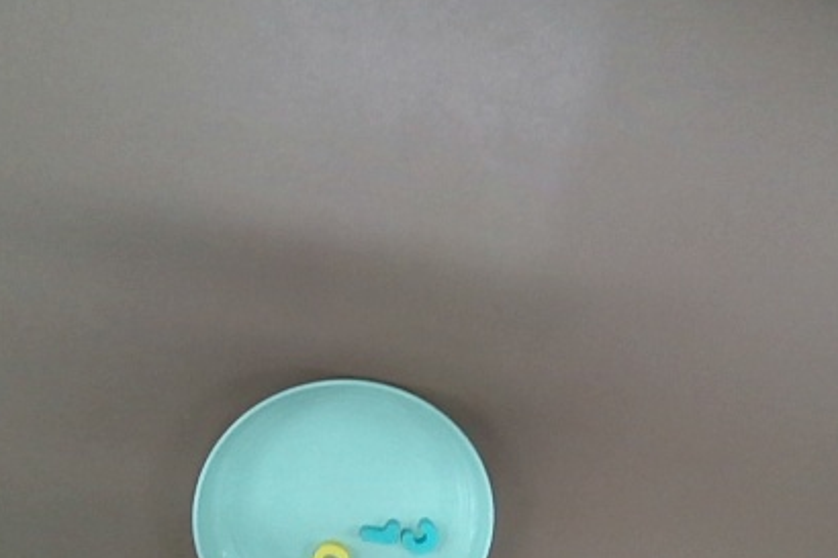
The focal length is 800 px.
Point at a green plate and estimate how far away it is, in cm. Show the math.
Location: (332, 460)
Endpoints: (193, 518), (493, 518)
Apparent size = 493 − 193 = 300 px
Real size ≈ 19.9 cm
Distance from the camera = focal length × real size / apparent size = 800 × 19.9 / 300 = 53.1 cm
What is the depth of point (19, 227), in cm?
49.8
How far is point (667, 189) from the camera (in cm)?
52.8
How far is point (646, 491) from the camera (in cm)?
56.8
